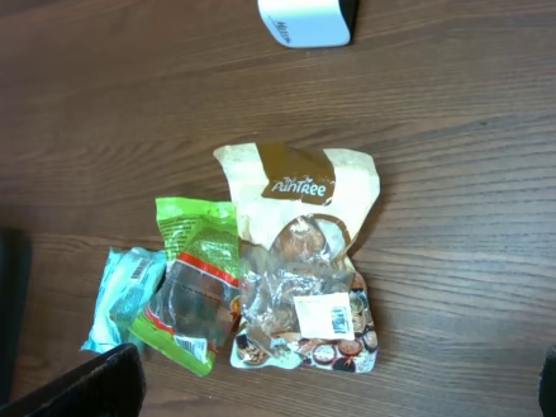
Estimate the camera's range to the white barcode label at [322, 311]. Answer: Looks like 350 millimeters.
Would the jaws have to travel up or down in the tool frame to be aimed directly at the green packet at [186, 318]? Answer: For pointing at the green packet at [186, 318], the required vertical shift in the gripper's own frame is down.
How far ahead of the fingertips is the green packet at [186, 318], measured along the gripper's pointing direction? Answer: About 246 millimeters along the axis.
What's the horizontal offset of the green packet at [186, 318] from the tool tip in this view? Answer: About 149 millimeters to the left.
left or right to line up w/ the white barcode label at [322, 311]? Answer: That's left.
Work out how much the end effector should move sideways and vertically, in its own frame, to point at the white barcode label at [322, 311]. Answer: It's 16 millimeters to the left and 148 millimeters down in the gripper's frame.
